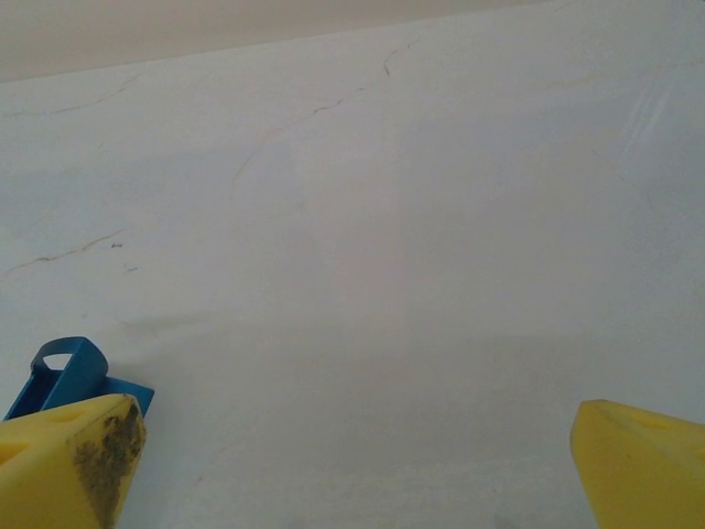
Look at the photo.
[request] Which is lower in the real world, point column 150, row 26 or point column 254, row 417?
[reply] point column 254, row 417
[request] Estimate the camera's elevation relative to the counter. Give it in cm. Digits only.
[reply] 16.2
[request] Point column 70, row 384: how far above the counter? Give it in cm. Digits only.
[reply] 3.3
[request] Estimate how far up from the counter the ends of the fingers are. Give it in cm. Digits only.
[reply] 6.9
